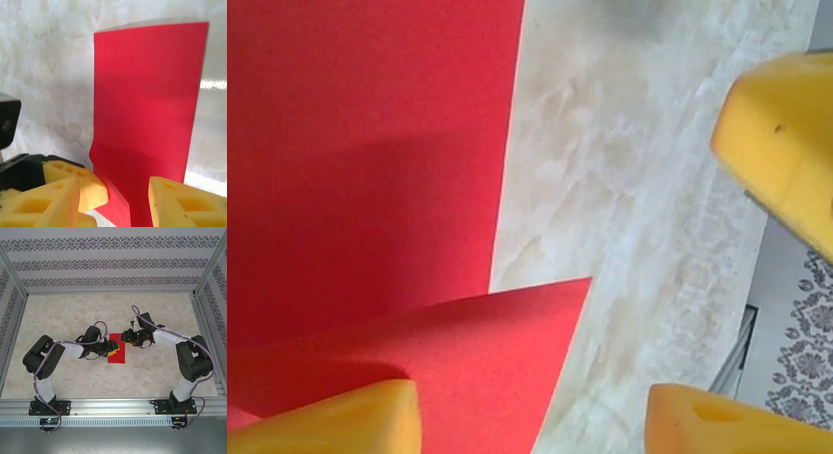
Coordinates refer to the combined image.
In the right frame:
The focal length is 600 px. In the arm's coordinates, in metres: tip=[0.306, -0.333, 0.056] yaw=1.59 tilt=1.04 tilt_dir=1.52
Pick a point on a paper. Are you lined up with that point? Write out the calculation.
Paper: pixel (494, 356)
Spot straight below the gripper: (463, 377)
Offset right in the picture: about 0.006 m
Offset up in the picture: about 0.002 m
Picture right, in the arm's axes = (cos(yaw), sin(yaw)) = (cos(1.59), sin(1.59)) = (-0.019, 1.000)
Picture up, in the arm's axes = (-sin(yaw), cos(yaw)) = (-1.000, -0.019)
Move = offset right * picture right + offset up * picture up = 0.006 * (-0.019, 1.000) + 0.002 * (-1.000, -0.019) = (-0.002, 0.006) m
Goal = tip + move = (0.306, -0.333) + (-0.002, 0.006) = (0.304, -0.327) m
Length of the move = sqrt((-0.002)^2 + 0.006^2) = 0.006 m
Lined up (within 0.02 m)? 0.006 < 0.02, so yes
